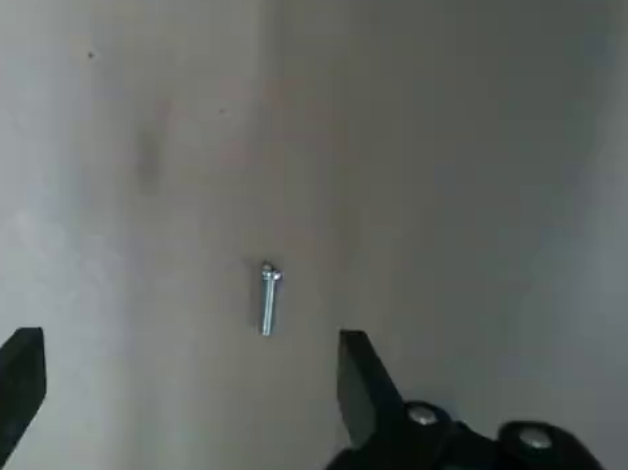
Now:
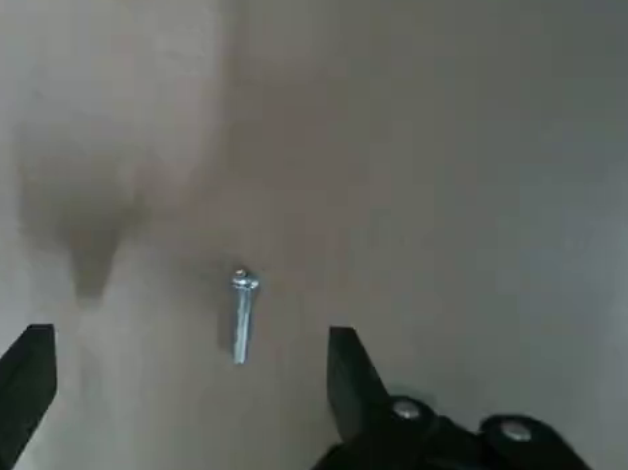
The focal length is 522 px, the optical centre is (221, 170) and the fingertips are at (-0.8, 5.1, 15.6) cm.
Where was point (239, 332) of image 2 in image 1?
[266, 311]
